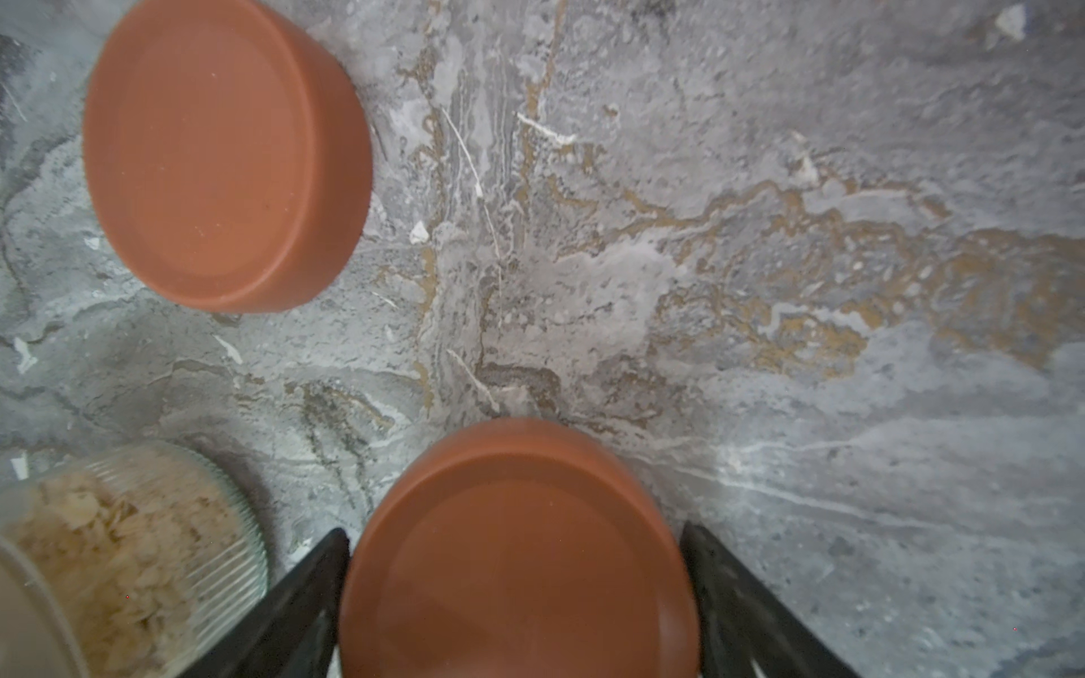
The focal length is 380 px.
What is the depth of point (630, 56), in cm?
9.8
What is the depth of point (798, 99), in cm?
9.1
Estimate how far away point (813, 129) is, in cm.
9.1
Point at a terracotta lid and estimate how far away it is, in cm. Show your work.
Pixel: (517, 576)
Edges: (356, 547), (678, 547)
Size in pixels = 678 − 356 = 322 px
True size ≈ 6.8 cm
Depth = focal length × true size / size in pixels = 380 × 6.8 / 322 = 8.0 cm
